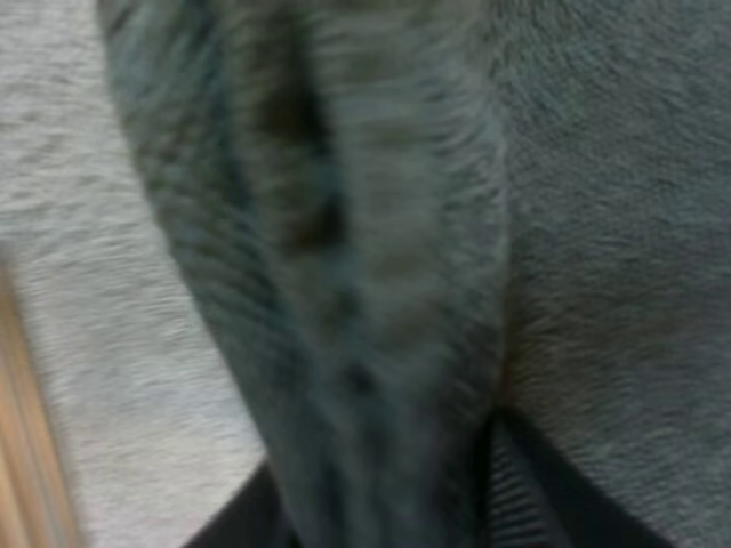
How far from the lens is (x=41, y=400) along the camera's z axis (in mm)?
177

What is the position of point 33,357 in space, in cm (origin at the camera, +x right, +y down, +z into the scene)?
(-8.6, 1.8, 17.3)

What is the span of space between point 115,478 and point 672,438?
0.447ft

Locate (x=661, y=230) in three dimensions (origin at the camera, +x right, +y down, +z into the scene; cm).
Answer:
(5.7, -1.2, 14.1)

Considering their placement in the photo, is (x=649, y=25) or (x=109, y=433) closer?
(x=649, y=25)

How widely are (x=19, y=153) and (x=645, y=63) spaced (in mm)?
136

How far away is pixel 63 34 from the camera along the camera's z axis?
150 mm

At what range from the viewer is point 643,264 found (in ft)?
0.471

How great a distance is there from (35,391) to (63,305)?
2.5 cm

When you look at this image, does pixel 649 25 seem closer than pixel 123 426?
Yes

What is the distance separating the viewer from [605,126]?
13.6cm

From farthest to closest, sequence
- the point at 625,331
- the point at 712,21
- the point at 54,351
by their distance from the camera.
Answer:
the point at 54,351, the point at 625,331, the point at 712,21

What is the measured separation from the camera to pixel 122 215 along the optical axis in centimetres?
16.0

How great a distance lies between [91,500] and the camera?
0.603 feet

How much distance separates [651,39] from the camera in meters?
0.130

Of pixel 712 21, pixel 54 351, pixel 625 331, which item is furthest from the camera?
pixel 54 351

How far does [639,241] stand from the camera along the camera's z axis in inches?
5.60

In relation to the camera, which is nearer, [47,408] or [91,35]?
[91,35]

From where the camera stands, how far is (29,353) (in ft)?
0.568

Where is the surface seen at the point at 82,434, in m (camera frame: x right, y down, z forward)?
(-0.076, 0.037, 0.178)

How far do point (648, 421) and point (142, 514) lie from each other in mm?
128

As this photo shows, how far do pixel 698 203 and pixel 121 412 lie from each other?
142 millimetres

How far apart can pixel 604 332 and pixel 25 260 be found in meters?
0.134
